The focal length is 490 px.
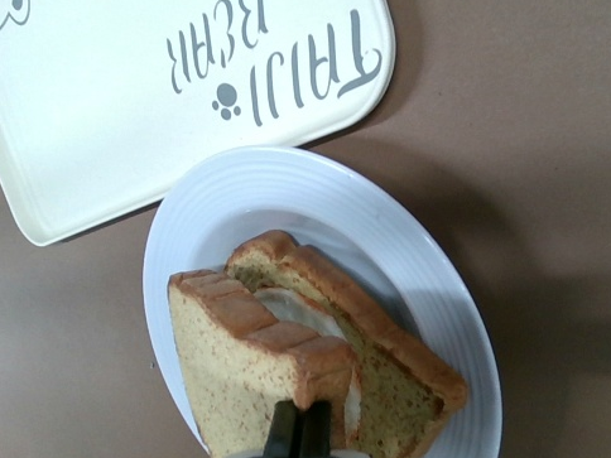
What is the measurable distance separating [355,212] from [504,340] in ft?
0.289

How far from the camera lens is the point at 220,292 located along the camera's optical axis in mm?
204

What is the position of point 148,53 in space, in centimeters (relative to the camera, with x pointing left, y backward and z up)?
(9.3, -30.0, 10.4)

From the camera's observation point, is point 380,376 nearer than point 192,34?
Yes

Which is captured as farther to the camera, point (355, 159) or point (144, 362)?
point (144, 362)

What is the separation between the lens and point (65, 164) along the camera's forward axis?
386mm

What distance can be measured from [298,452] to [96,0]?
0.302 metres

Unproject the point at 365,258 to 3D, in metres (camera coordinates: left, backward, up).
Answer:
(-0.027, -0.221, -0.013)

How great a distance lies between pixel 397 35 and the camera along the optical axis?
208 mm

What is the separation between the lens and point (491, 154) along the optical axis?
195 millimetres

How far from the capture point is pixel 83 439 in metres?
0.509

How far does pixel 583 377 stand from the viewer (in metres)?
0.193

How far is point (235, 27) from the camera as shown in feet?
0.840

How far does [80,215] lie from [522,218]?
1.084 feet

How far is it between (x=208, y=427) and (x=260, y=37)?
0.609 ft

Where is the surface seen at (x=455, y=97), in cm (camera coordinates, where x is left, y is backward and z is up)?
(-6.2, -19.9, 5.4)

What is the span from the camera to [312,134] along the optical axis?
230mm

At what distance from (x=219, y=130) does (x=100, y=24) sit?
0.116 m

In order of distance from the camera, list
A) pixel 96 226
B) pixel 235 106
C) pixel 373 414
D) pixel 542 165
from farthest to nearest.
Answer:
pixel 96 226 → pixel 235 106 → pixel 373 414 → pixel 542 165

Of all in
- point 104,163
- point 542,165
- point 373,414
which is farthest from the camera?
point 104,163

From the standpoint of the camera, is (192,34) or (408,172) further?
(192,34)

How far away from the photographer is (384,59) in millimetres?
205

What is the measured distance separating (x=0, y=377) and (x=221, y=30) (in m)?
0.552
